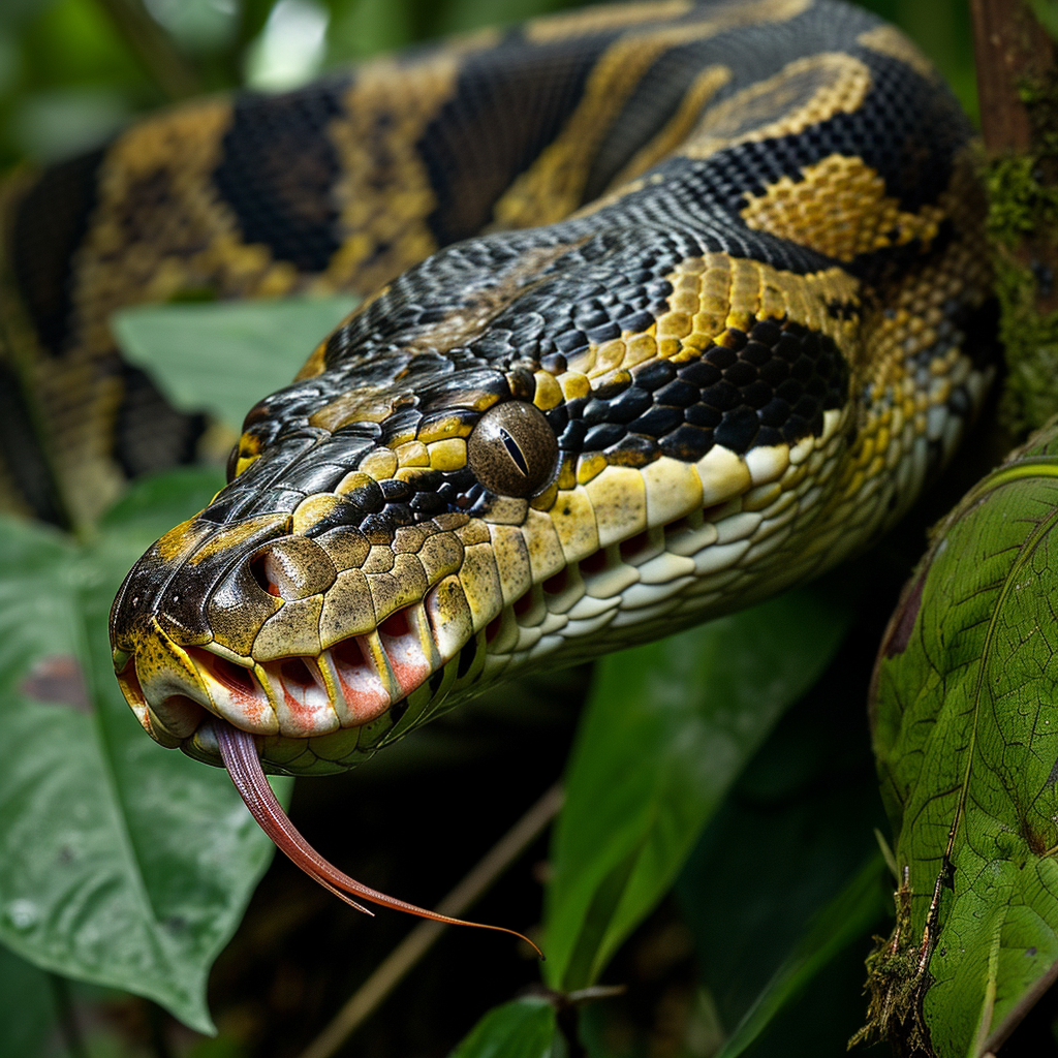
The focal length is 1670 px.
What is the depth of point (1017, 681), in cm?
15.9
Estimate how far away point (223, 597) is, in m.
0.160
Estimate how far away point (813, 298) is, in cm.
21.1
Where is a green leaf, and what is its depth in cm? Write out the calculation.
Pixel: (667, 763)
Edge pixels: (543, 969), (795, 591)
Size in the image = √((795 − 543)² + (969 − 591)²) = 454 px
Physical size ≈ 6.2 cm
Depth = focal length × physical size ÷ size in the image = 1670 × 6.2 ÷ 454 = 22.8 cm
